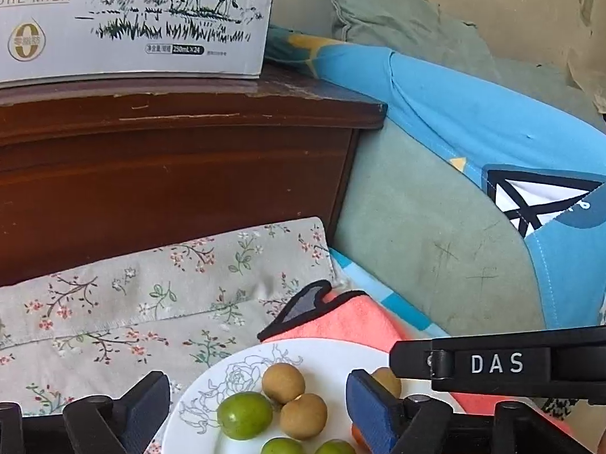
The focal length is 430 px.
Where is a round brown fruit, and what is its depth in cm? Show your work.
Position in the image: (302, 421)
Endpoints: (282, 429), (326, 405)
Span in the image = sqrt((326 - 282)**2 + (429 - 405)**2) = 50 px
Actual span ~ 3.0 cm
Distance = focal length * actual span / span in the image = 430 * 3.0 / 50 = 25.8 cm
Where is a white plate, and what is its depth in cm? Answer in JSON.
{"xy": [195, 446], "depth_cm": 23.2}
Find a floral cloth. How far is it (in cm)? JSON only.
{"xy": [197, 282], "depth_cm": 35.8}
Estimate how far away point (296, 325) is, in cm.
31.8
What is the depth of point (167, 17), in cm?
30.7
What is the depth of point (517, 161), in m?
0.31
